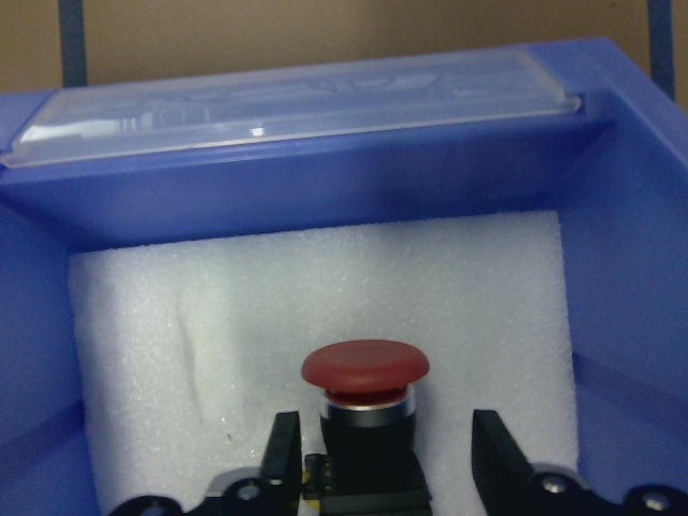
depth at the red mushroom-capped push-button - 5 inches.
